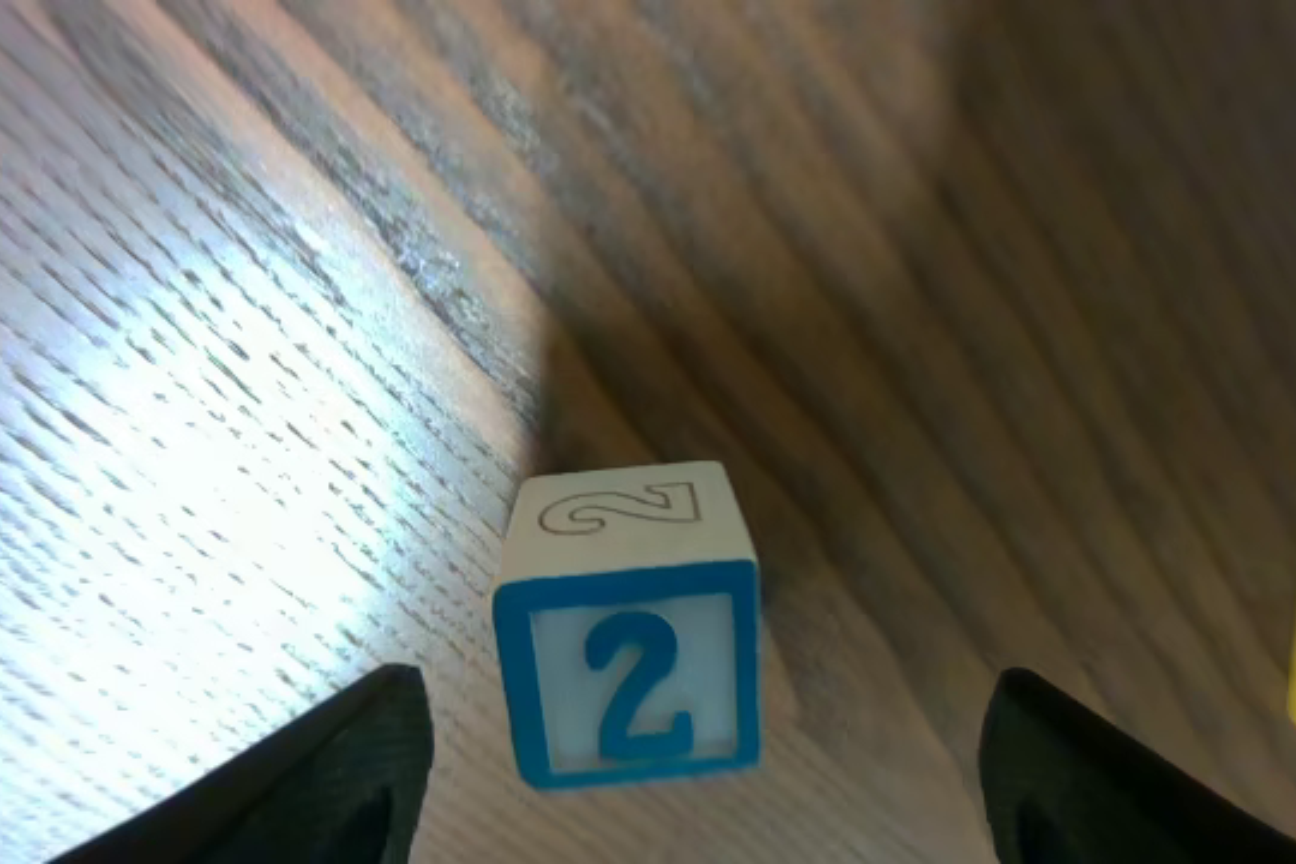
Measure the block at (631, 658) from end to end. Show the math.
Real size: about 3.9 cm
Endpoints: (613, 472), (643, 777)
Size in the image = sqrt((643 - 613)^2 + (777 - 472)^2) = 306 px
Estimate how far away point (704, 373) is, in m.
0.111
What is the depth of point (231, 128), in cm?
9.5
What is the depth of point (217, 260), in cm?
10.0
